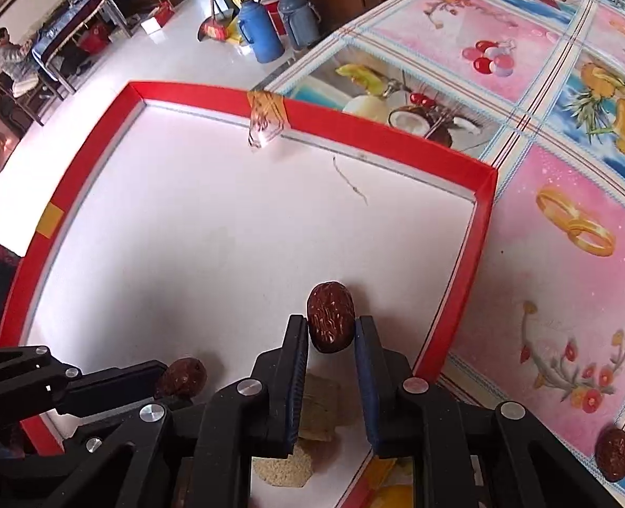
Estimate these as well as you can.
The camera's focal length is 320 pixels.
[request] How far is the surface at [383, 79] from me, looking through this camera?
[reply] ~18.5 cm
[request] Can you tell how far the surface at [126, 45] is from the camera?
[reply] ~234.8 cm
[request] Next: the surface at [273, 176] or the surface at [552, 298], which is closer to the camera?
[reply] The surface at [552, 298]
